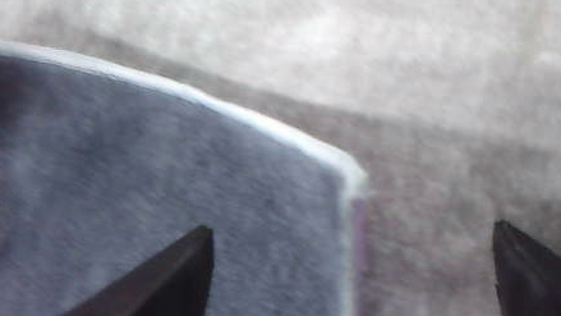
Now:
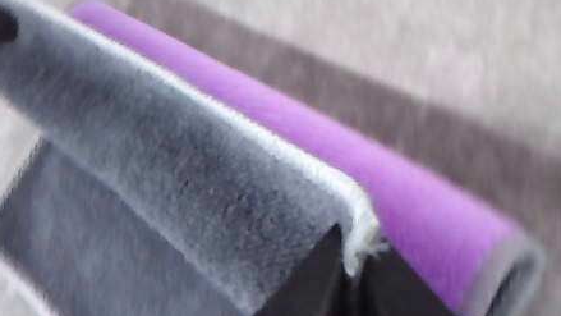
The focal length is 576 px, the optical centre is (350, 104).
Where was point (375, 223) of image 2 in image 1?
moved
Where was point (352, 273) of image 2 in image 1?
on the gripper
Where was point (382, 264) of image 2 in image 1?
on the gripper
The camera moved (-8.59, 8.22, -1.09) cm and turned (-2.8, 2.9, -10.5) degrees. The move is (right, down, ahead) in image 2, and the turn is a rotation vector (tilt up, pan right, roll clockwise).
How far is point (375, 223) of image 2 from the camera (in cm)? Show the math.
In image 1: it moved, so can't triangulate
Depth ≈ 11.5 cm
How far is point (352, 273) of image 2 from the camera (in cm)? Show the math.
In image 1: it moves with the camera, so can't triangulate
Depth ≈ 10.6 cm
